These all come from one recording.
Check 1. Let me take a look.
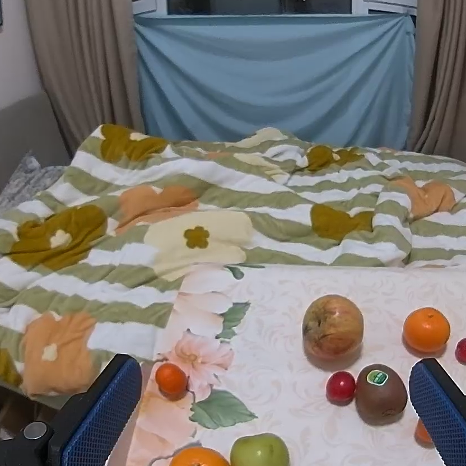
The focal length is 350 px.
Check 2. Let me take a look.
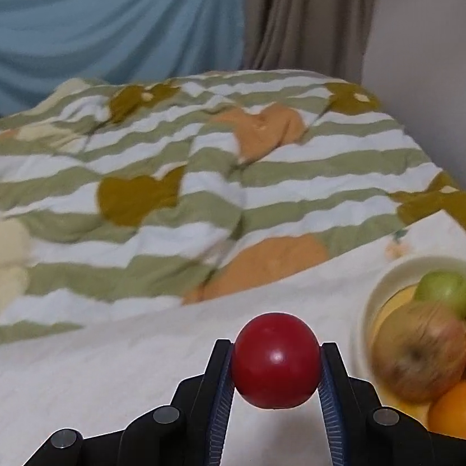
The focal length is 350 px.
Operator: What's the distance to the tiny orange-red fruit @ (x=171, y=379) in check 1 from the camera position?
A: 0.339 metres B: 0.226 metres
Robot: A: 0.339 metres
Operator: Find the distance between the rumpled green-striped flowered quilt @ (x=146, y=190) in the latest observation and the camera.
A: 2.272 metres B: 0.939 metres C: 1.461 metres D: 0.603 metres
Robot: D: 0.603 metres
